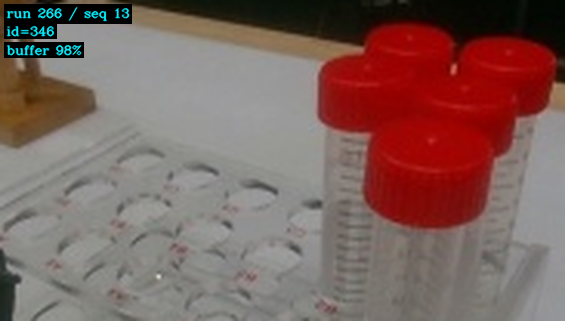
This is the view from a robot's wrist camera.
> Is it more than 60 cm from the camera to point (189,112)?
no
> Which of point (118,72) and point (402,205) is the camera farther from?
point (118,72)
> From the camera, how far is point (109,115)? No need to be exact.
44 cm
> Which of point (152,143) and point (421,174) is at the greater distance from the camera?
point (152,143)
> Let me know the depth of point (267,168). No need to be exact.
38 cm
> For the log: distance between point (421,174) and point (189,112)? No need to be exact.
35 cm
